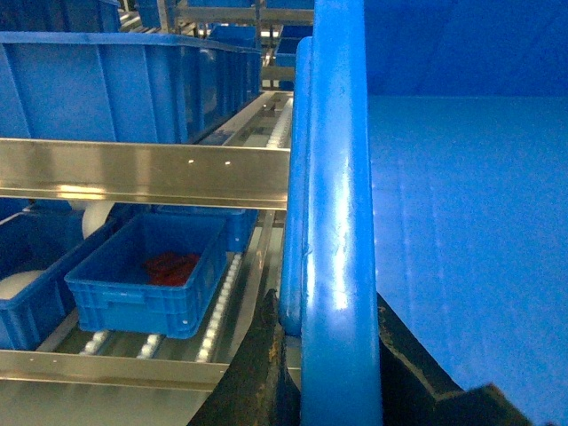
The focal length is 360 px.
Is the spot at (194, 240) at a shallower depth than the spot at (90, 331)? Write 1 for yes and 0 for no. 0
am i right that the spot at (173, 274) is further from camera than the spot at (485, 96)
Write 1 for yes and 0 for no. 1
Answer this for the image: the spot at (52, 232) closer to the camera than the spot at (169, 176)? Write 1 for yes and 0 for no. 0
Tell me how far into the scene the spot at (237, 249) sits, measured from the camera. I need it in inches. Around 48.8 inches.
